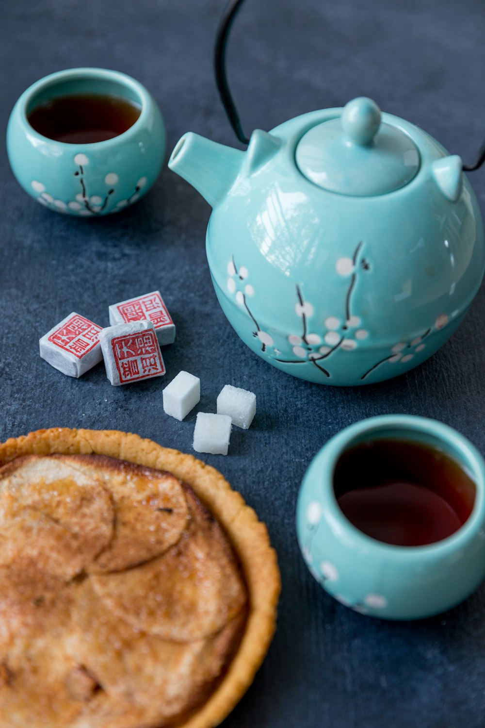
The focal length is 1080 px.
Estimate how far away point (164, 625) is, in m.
0.421
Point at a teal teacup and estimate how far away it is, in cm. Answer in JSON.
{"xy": [91, 160], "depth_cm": 54.6}
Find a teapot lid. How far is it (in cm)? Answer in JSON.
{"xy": [358, 153], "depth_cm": 45.7}
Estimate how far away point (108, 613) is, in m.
0.424
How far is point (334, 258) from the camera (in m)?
0.453
